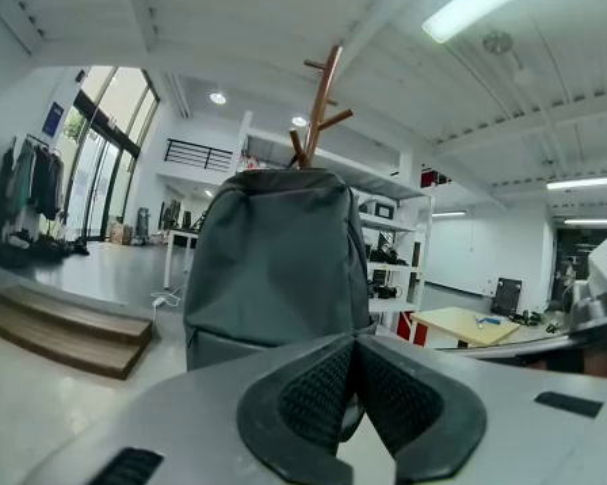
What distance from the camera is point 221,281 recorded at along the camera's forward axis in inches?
11.92

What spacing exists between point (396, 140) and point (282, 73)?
157.3cm

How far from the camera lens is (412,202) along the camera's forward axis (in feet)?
7.07

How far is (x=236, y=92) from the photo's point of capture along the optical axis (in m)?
4.14

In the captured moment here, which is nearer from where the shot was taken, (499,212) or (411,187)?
(411,187)

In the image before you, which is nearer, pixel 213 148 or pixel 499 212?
pixel 499 212

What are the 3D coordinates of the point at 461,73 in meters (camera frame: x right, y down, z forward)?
(1.326, -1.548, 1.146)

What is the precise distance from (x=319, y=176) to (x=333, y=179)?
28 millimetres

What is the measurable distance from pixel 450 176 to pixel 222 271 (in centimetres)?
354.8

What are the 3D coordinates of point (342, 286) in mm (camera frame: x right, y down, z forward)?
(48, 57, 254)

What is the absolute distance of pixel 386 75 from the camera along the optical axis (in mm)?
1531

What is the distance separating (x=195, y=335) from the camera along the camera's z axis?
273 mm

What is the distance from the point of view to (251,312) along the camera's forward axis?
0.28m

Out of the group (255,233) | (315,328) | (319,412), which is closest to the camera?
(319,412)

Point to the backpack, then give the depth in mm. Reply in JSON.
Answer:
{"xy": [271, 258], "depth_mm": 303}

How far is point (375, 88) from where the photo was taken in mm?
1766

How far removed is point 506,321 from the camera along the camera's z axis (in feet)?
3.12

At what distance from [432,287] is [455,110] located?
5191 millimetres
